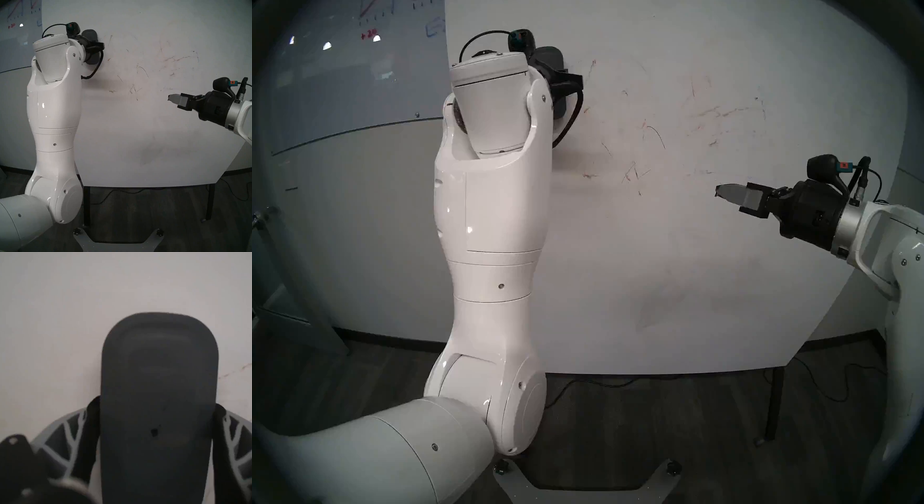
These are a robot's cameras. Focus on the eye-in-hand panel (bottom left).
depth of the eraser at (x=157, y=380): 0.093 meters.
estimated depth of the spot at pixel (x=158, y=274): 0.097 meters.
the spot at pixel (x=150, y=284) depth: 0.098 meters.
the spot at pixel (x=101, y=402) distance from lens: 0.099 meters.
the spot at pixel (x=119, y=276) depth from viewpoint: 0.098 meters.
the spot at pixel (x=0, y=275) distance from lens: 0.100 meters.
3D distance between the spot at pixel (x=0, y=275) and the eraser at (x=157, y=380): 0.103 meters.
